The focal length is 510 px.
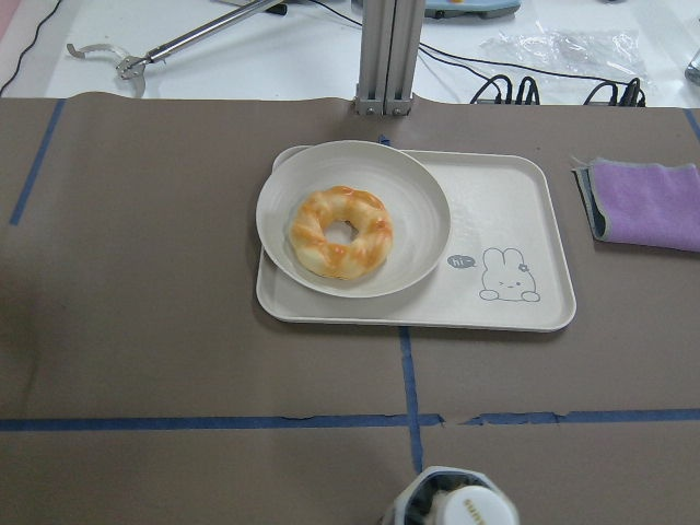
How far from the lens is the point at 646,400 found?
1.322ft

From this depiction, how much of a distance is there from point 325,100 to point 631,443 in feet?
1.440

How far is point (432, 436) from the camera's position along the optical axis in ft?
1.340

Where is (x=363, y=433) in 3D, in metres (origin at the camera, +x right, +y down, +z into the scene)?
(0.011, 0.137, 0.414)

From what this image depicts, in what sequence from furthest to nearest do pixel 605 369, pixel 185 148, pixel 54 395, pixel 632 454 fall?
pixel 185 148
pixel 54 395
pixel 605 369
pixel 632 454

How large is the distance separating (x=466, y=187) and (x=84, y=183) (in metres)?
0.399

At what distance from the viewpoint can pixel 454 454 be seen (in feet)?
1.308

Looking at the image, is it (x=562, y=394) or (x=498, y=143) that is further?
(x=498, y=143)

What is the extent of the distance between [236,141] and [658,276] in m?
0.423

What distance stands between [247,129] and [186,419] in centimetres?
29.5

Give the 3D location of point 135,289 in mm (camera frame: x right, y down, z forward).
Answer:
(-204, 23, 483)

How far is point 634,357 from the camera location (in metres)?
0.415

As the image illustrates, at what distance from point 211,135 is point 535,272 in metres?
0.356

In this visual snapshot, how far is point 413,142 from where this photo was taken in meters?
0.550

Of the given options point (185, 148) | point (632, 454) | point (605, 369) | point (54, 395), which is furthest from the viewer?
point (185, 148)

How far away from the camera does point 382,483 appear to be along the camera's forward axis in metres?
0.398

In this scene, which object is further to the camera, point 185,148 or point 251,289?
point 185,148

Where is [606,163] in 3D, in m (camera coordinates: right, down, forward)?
(0.284, -0.113, 0.565)

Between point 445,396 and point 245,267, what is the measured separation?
21.5cm

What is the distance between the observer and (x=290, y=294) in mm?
471

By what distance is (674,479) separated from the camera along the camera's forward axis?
1.249 ft

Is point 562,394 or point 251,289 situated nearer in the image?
point 562,394

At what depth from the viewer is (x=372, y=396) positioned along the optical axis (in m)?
0.421
